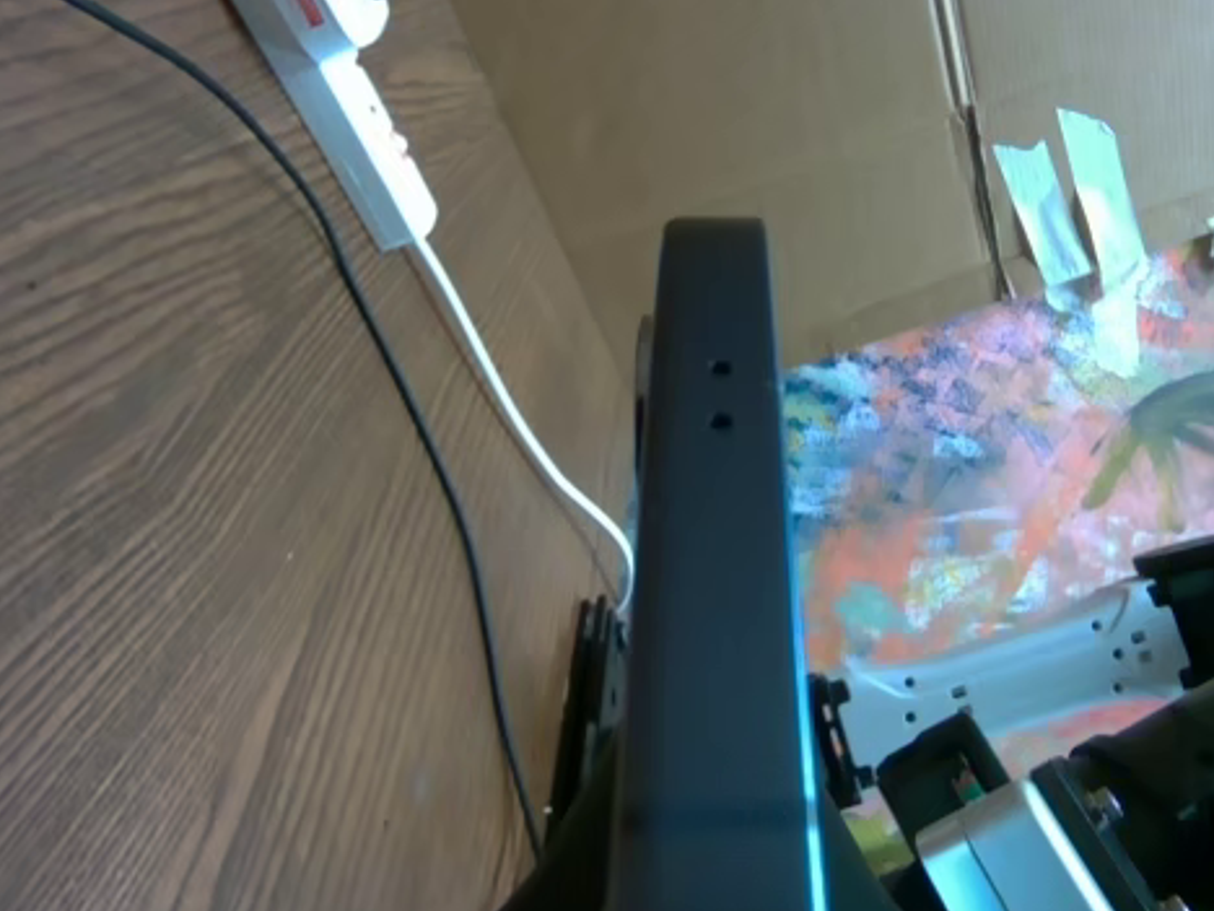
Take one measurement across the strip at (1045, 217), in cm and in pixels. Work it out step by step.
Actual span ≈ 16.0 cm
Opposite edges: (1020, 148), (1068, 280)
Apparent span = √((1068 − 1020)² + (280 − 148)²) = 140 px
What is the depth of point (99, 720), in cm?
23.5
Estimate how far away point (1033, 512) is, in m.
1.130
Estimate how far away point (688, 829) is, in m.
0.065
